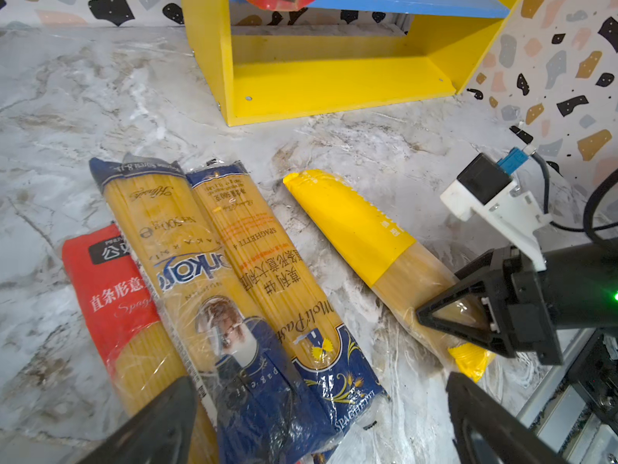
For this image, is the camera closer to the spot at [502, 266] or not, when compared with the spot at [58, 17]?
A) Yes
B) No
A
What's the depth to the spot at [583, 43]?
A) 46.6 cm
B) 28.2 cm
A
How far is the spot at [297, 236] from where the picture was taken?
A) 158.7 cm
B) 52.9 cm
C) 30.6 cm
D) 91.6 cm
C
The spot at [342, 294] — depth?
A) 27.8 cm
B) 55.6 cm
A
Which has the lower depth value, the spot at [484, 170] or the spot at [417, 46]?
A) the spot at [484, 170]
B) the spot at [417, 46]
A
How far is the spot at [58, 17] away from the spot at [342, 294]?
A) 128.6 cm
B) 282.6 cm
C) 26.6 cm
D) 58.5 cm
D
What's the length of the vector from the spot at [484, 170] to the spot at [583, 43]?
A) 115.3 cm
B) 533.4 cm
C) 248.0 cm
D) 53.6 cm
D
